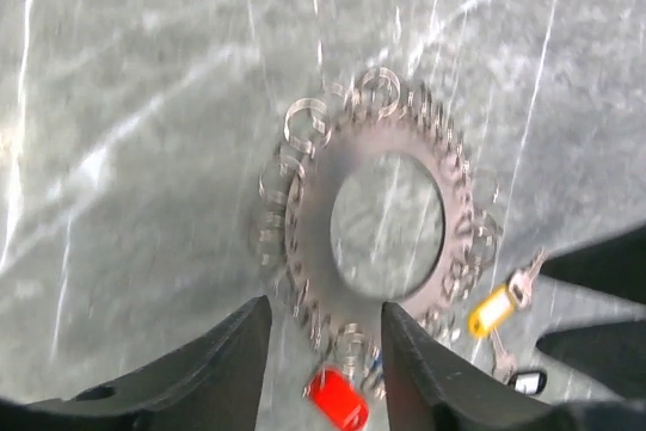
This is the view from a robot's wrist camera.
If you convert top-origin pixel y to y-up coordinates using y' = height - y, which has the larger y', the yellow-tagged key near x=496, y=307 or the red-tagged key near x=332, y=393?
The yellow-tagged key.
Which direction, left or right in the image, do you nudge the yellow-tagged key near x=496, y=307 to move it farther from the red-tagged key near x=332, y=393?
Right.
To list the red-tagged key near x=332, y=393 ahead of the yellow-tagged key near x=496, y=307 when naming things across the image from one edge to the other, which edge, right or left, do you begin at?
Left.
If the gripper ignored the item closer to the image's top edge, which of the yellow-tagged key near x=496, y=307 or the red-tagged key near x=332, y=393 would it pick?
The red-tagged key.
